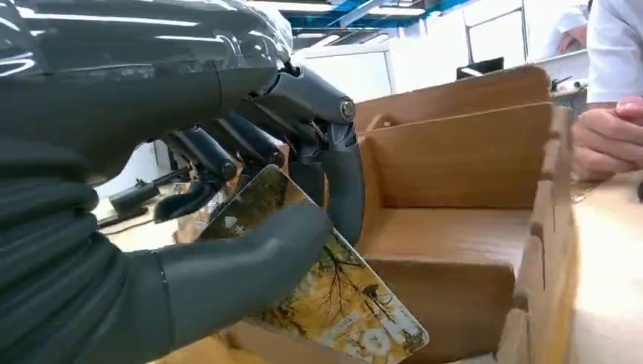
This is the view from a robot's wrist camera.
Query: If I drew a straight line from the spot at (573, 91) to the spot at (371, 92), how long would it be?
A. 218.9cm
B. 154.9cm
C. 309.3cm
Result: A
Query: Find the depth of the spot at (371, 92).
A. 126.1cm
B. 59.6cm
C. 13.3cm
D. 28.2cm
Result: B
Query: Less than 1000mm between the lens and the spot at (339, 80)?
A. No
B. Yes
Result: B
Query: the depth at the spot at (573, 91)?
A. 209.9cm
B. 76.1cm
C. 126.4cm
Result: A
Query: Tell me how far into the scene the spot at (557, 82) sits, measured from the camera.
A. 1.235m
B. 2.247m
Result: B
